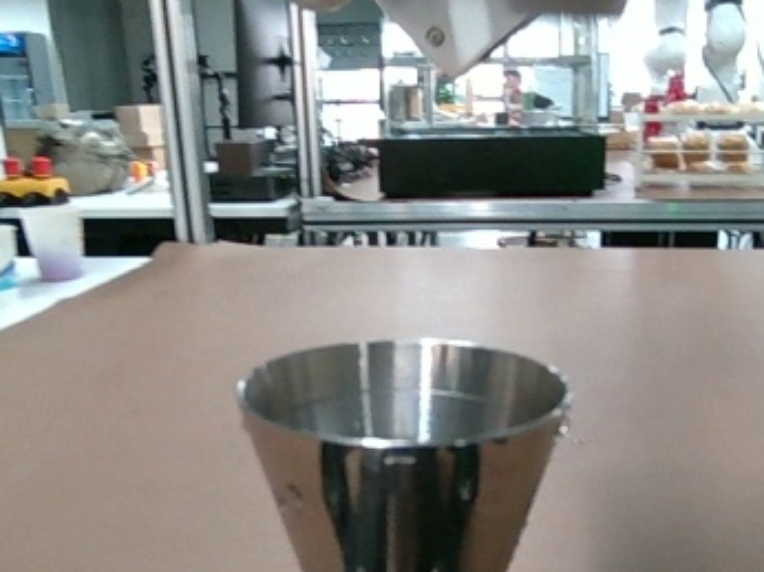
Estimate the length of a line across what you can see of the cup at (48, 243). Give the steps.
True size ≈ 6.3 cm
Endpoints: (30, 246), (82, 240)
Size in the image = √((82 − 30)² + (246 − 240)²) = 52 px
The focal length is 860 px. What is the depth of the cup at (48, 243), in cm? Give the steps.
Distance = focal length × true size / size in the image = 860 × 6.3 / 52 = 104.2 cm
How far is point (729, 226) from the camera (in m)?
1.76
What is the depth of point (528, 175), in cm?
178.8
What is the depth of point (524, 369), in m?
0.13
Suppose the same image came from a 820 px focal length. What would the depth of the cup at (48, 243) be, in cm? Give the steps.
Distance = focal length × true size / size in the image = 820 × 6.3 / 52 = 99.3 cm
